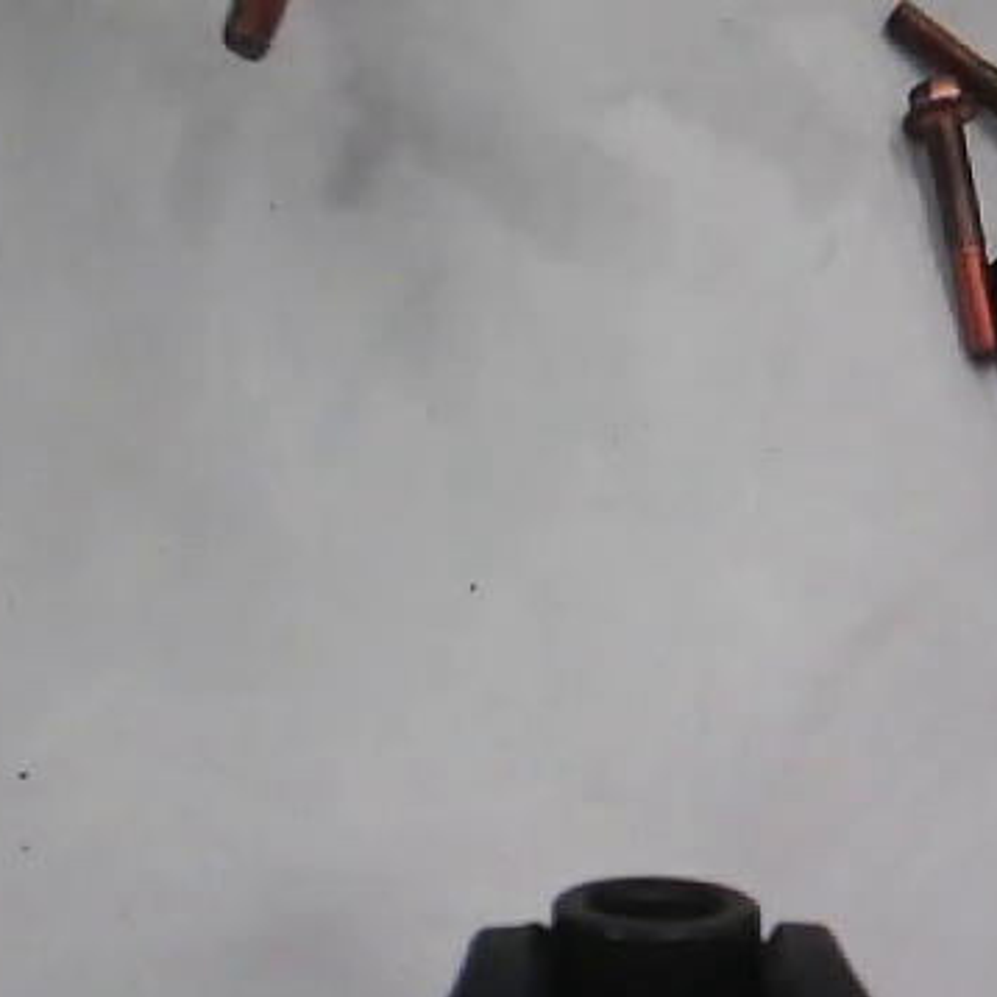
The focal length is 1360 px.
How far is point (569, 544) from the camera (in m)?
0.321
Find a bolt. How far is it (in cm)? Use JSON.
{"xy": [939, 112], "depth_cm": 35.9}
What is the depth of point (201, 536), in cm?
29.7
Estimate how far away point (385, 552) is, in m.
0.308
